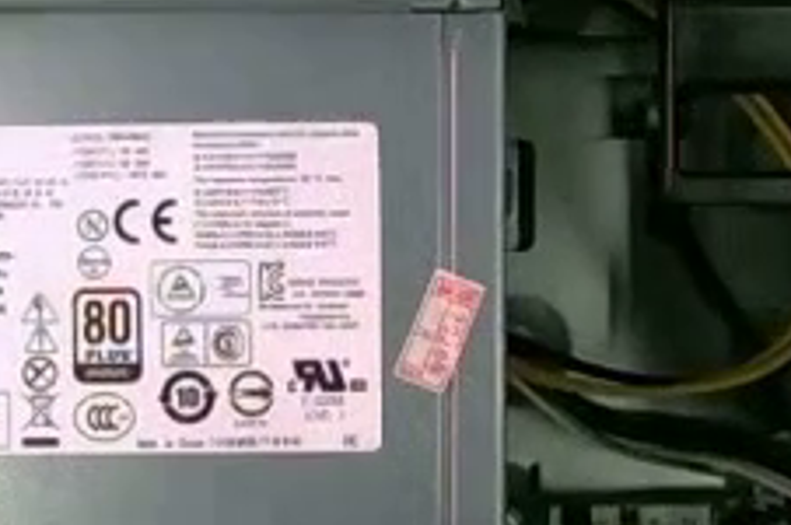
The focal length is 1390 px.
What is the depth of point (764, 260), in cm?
33.3
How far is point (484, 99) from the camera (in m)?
0.180
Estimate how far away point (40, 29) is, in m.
0.178
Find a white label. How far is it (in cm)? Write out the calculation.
Pixel: (127, 288)
Opposite edges: (78, 127), (78, 453)
Apparent size = 453 - 127 = 326 px
Physical size ≈ 4.2 cm
Distance from the camera = focal length * physical size / apparent size = 1390 * 4.2 / 326 = 17.9 cm
